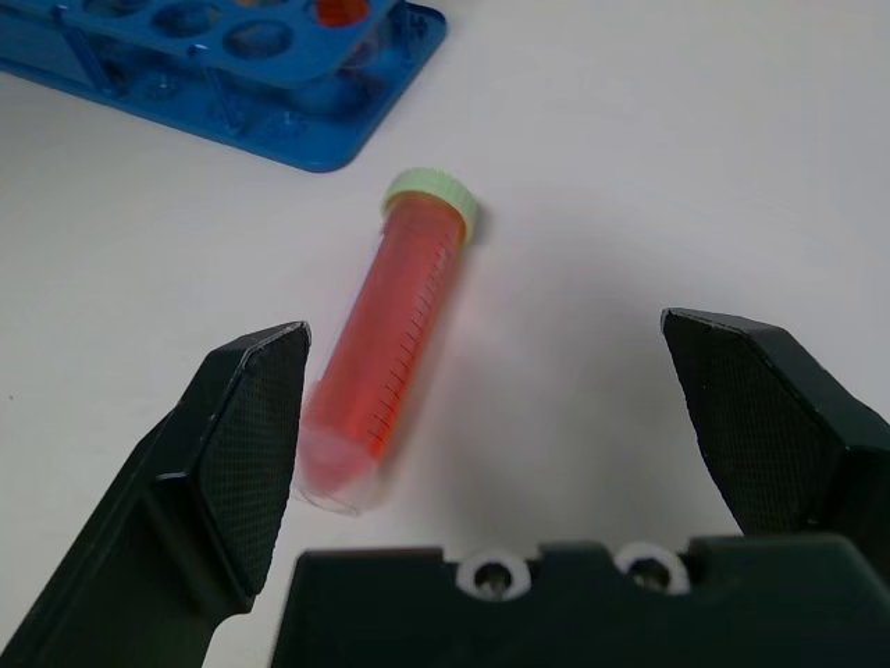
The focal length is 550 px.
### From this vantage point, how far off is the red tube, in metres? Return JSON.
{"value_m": 0.165}

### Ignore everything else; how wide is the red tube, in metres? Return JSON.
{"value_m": 0.026}

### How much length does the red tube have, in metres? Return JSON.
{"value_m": 0.117}

